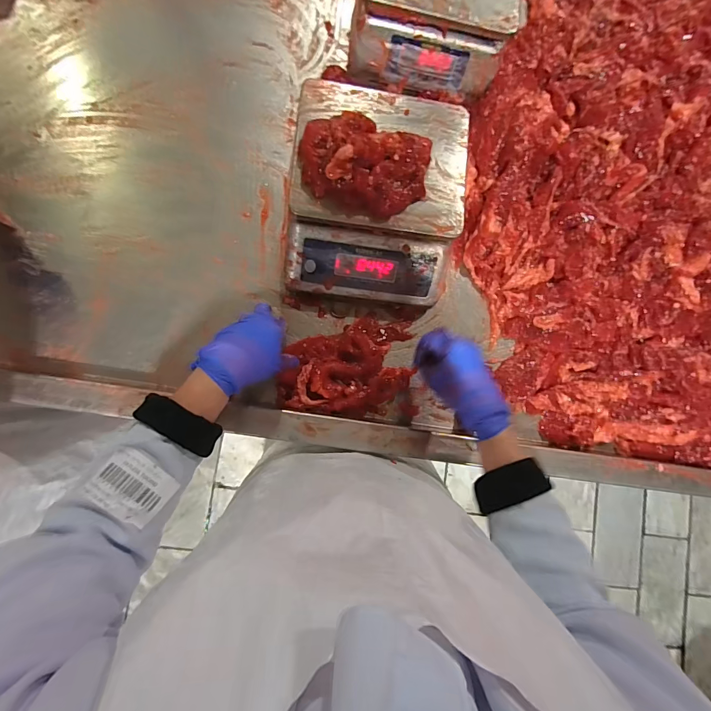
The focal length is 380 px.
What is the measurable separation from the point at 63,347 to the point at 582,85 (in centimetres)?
85.8

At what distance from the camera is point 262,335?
0.416m

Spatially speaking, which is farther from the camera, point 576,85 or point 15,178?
point 576,85

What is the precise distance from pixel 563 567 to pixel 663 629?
5.360ft

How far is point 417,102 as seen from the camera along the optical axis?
1.642 feet

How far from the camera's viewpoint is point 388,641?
5.52 inches

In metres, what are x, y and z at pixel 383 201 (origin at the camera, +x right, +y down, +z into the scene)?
(0.034, -0.185, 0.458)

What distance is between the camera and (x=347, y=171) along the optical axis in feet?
1.453

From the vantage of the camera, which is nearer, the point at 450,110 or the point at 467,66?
the point at 450,110

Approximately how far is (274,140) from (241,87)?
0.103 m

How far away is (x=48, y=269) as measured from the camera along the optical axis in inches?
20.41

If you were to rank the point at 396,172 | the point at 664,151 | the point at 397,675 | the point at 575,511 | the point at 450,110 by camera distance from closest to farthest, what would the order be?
the point at 397,675 < the point at 396,172 < the point at 450,110 < the point at 664,151 < the point at 575,511

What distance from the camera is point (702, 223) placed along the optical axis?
537 mm

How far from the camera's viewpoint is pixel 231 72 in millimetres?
595

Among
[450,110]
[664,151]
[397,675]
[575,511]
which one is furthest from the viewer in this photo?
[575,511]

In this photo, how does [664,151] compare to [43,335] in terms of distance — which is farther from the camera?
[664,151]

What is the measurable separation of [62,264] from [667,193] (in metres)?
0.868

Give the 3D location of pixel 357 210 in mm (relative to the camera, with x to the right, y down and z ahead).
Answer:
(3, -176, 460)

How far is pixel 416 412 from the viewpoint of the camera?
22.10 inches

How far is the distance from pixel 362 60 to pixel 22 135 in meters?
0.503

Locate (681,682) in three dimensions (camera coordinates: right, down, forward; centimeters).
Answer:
(21.7, 21.7, 25.2)

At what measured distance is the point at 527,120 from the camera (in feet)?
1.858

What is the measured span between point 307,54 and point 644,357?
0.712 m
